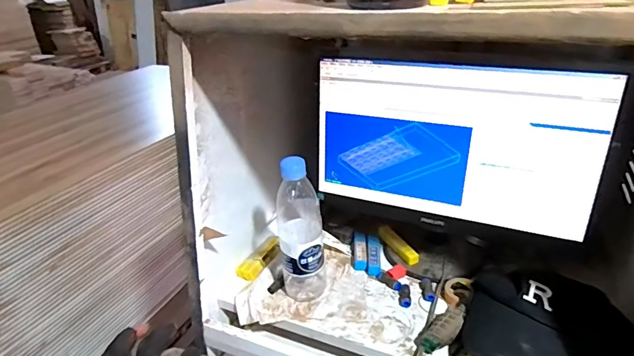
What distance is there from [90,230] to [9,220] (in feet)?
0.95

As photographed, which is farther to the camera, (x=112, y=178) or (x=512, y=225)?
(x=112, y=178)

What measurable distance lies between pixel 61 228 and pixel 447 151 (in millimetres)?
1395

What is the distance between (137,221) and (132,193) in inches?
4.85

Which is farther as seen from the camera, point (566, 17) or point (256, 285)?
point (256, 285)

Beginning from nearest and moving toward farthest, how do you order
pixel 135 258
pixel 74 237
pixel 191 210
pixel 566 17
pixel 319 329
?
pixel 566 17
pixel 191 210
pixel 319 329
pixel 74 237
pixel 135 258

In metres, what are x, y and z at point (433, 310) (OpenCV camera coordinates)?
(0.167, 0.190, 0.613)

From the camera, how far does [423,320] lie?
0.60m

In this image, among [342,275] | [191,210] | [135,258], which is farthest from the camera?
[135,258]

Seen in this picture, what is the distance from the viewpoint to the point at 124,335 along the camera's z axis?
0.52 m

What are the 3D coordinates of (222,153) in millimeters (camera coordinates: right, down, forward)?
(-139, -36, 627)

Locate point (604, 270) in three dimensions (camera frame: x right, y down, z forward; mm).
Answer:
(467, 151, 694)

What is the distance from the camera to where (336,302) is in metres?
0.64

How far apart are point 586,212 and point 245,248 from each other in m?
0.51

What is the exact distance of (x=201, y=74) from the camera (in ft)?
1.81

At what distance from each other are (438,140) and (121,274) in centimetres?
150.3

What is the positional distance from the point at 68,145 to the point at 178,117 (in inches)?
65.77

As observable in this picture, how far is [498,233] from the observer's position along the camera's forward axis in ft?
2.39

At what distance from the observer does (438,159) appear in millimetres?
654

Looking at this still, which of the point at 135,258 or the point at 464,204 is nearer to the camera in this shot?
the point at 464,204

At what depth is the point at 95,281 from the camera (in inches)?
63.58

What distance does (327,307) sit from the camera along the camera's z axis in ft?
2.07

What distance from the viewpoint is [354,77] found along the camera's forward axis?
2.184 ft
